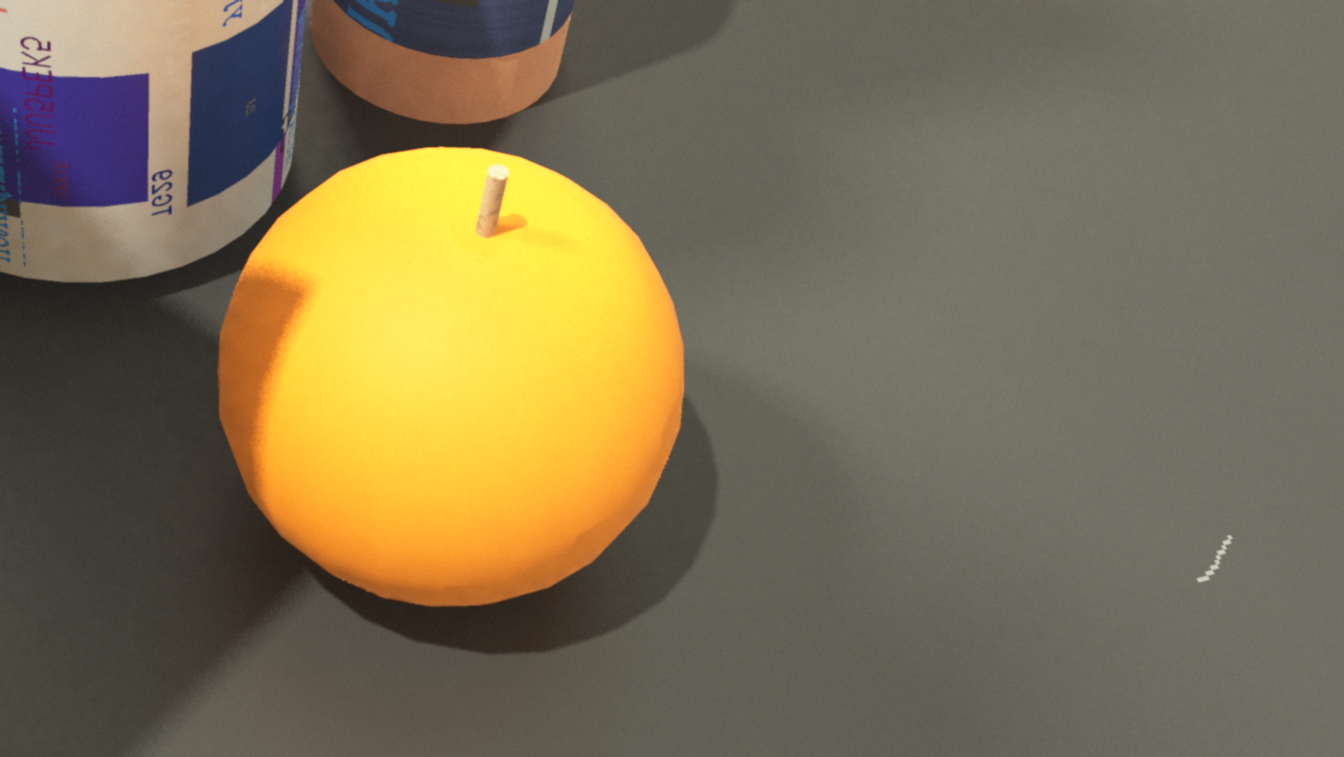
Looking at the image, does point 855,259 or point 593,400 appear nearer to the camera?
point 593,400

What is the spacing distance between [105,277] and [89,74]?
0.040m

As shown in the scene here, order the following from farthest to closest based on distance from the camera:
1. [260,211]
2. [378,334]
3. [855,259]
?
[855,259] > [260,211] > [378,334]

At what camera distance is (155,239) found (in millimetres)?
265

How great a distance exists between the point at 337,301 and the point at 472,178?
2.5 centimetres

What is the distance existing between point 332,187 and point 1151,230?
6.75 inches

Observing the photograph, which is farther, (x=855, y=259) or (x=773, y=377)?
(x=855, y=259)

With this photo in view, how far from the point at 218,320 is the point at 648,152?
85mm

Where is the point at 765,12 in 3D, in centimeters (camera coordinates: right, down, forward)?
(1.8, -7.1, 35.3)

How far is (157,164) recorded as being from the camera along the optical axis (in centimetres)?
25.3

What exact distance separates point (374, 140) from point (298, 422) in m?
0.102

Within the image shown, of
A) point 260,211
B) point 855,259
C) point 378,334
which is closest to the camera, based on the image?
point 378,334

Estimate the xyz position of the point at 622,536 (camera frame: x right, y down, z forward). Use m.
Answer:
(-0.007, 0.023, 0.267)

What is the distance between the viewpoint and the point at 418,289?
0.215 meters

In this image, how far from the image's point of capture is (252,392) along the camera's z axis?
22.1cm

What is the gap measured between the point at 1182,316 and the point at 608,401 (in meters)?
0.145

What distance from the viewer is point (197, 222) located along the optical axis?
0.877ft

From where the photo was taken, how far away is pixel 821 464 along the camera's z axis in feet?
0.932

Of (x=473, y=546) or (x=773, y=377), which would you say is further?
(x=773, y=377)

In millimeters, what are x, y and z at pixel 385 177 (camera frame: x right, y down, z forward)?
(-36, -25, 228)

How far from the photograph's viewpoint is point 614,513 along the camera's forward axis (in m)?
0.229

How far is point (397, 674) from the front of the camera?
0.244 meters

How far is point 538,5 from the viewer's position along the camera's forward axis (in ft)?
0.986
